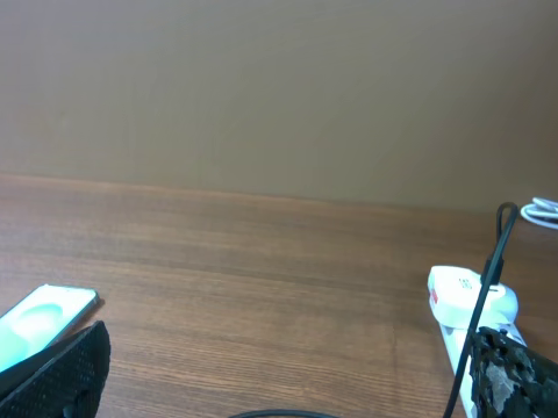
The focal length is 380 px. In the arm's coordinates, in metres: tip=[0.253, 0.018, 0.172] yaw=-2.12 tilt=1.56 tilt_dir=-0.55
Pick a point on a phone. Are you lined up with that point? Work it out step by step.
Phone: at (35, 323)
Spot straight below the gripper: below the image
Offset right in the image ≈ -0.229 m
Offset up in the image ≈ 0.194 m
Image right, in the arm's axes = (cos(yaw), sin(yaw)) = (cos(-2.12), sin(-2.12)) = (-0.522, -0.853)
Image up, in the arm's axes = (-sin(yaw), cos(yaw)) = (0.853, -0.522)
Move = offset right * image right + offset up * image up = -0.229 * (-0.522, -0.853) + 0.194 * (0.853, -0.522) = (0.285, 0.094) m
Target = tip + move = (0.253, 0.018) + (0.285, 0.094) = (0.538, 0.112) m
Length of the move = sqrt(0.285^2 + 0.094^2) = 0.300 m
Lined up (within 0.02 m)? 0.300 >= 0.02, so no
